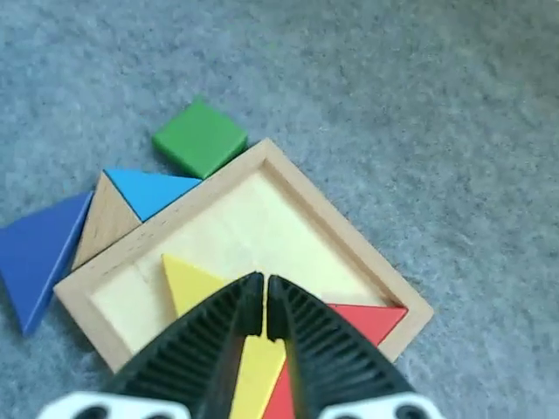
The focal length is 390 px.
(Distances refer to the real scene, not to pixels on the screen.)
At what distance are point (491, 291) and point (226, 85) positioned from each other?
0.588ft

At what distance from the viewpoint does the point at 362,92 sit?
23.8cm

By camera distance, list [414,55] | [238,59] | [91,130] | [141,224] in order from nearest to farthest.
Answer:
[141,224] < [91,130] < [238,59] < [414,55]

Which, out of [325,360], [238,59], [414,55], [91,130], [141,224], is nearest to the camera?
[325,360]

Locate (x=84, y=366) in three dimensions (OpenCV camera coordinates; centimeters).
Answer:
(-8.2, 6.3, 15.9)

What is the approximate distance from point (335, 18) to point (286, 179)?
129 mm

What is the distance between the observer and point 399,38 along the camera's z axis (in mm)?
261

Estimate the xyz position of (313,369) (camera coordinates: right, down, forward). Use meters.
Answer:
(0.005, 0.034, 0.084)

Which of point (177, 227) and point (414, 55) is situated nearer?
point (177, 227)

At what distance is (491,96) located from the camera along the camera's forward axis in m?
0.255

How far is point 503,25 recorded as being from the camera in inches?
11.23

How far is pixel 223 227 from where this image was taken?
18.9 centimetres

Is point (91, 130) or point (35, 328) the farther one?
point (91, 130)

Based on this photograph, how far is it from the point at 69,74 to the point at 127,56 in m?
0.031

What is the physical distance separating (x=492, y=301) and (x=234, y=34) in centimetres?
20.7

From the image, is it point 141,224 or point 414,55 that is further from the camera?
point 414,55

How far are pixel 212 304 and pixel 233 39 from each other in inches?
7.20

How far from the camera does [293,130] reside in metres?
0.219

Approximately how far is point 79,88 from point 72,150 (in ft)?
0.119

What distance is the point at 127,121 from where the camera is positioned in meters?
0.204

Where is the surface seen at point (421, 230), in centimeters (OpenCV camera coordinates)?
(7.0, 1.1, 20.9)

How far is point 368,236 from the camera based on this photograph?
203mm

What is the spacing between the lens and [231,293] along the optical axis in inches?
4.30
